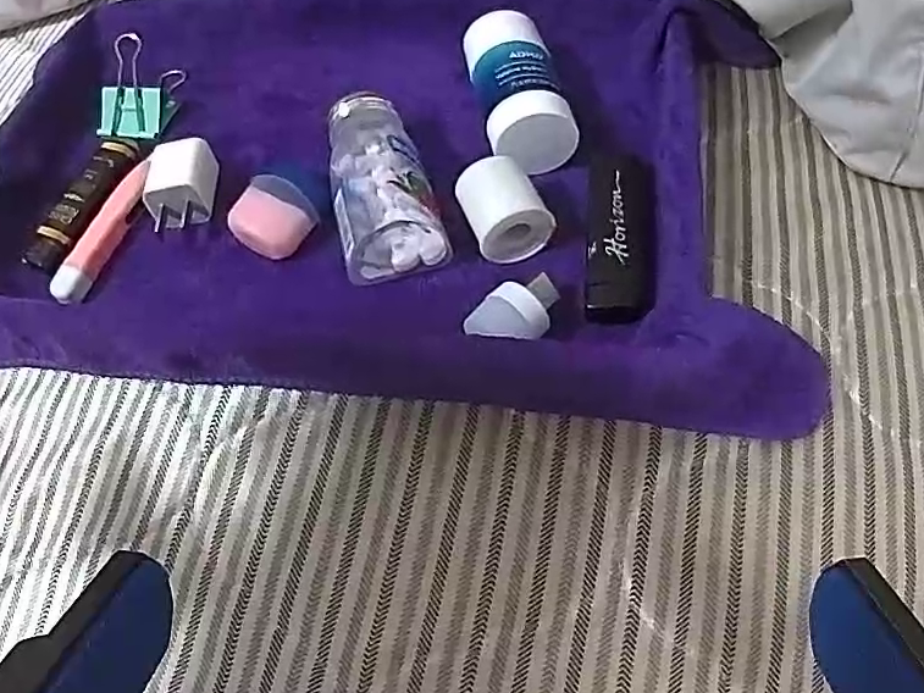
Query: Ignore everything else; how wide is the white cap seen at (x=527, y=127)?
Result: around 1.4 inches
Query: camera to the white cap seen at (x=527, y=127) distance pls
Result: around 11.3 inches
